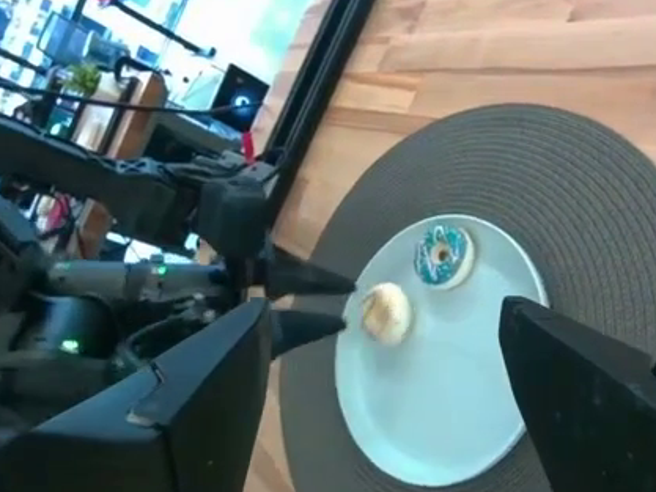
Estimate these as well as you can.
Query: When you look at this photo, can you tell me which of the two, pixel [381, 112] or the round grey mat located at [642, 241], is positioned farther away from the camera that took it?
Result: pixel [381, 112]
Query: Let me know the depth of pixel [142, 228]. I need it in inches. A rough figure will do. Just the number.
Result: 21
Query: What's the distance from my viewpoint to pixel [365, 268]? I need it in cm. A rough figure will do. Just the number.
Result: 44
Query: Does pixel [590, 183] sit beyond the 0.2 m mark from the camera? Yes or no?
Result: Yes
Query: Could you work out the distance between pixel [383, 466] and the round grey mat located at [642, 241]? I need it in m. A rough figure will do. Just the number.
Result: 0.23
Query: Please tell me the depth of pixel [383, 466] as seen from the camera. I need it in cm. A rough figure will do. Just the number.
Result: 36
